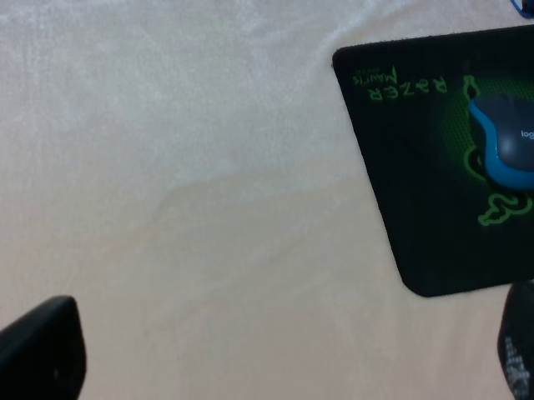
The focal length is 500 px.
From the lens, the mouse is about three hundred eighty-four millimetres away.
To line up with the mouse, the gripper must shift right.
